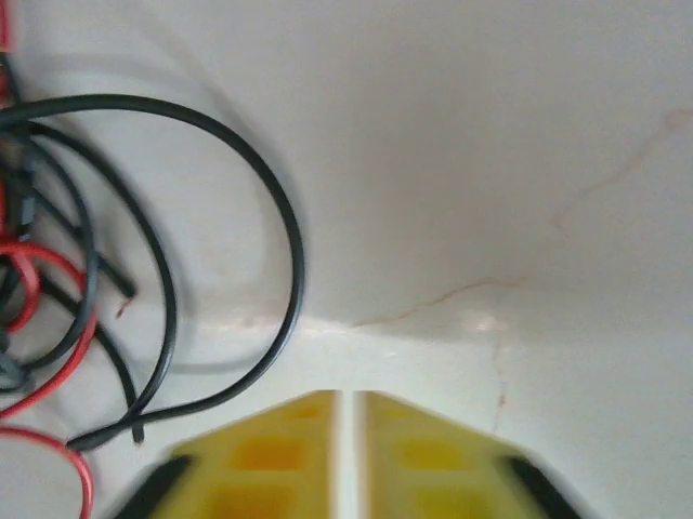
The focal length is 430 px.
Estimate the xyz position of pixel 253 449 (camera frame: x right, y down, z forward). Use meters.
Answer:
(-0.015, 0.032, 0.071)

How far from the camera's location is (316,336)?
114 mm

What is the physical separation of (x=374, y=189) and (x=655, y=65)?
60 mm

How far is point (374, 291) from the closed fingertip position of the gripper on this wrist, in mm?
29

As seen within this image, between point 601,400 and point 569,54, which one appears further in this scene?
point 601,400

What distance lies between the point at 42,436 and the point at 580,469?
168 millimetres

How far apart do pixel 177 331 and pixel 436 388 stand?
7.4cm

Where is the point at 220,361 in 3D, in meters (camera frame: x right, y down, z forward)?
(-0.035, 0.029, 0.121)

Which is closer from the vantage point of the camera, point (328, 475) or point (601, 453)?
point (328, 475)

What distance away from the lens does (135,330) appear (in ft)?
0.398

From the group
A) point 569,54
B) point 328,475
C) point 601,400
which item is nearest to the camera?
point 328,475

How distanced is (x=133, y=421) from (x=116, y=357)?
0.068ft

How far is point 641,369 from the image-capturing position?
0.341 feet

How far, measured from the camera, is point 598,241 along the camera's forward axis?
0.311 feet

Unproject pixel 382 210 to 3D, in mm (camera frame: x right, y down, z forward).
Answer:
(9, -11, 99)

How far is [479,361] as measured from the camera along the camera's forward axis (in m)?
0.110

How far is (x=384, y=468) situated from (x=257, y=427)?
0.079 ft

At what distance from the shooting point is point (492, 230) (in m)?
0.097

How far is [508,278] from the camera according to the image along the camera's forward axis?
0.101 metres

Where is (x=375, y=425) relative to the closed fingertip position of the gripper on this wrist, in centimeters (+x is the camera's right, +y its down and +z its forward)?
(0.4, -0.5, -2.0)

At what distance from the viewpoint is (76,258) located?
0.115m

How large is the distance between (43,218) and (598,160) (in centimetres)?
13.6

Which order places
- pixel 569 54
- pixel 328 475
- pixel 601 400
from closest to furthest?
pixel 328 475 → pixel 569 54 → pixel 601 400

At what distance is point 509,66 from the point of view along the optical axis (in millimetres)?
85

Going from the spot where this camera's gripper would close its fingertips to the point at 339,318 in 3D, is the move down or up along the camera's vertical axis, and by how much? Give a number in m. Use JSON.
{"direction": "up", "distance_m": 0.018}

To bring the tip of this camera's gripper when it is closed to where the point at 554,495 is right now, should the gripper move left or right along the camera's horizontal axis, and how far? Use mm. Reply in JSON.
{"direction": "right", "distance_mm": 26}

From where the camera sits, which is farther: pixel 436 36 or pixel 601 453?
pixel 601 453
